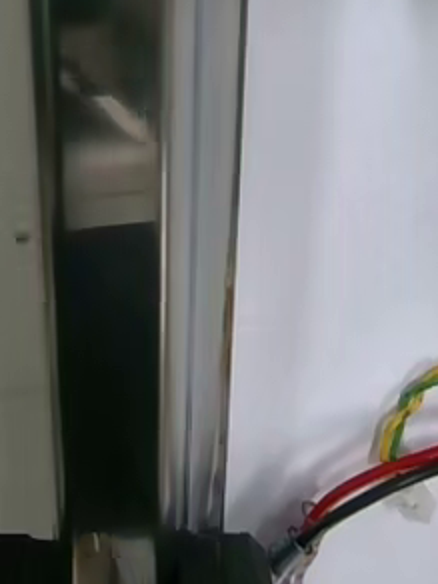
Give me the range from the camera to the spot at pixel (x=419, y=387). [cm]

~12.5 cm

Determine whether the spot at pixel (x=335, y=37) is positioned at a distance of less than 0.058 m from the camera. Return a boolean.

false

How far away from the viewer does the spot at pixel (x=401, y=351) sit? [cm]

~12.0 cm

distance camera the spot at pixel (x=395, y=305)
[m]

~0.115 m

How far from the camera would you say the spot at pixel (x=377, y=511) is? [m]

~0.138 m

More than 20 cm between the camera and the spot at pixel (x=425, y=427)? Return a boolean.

false

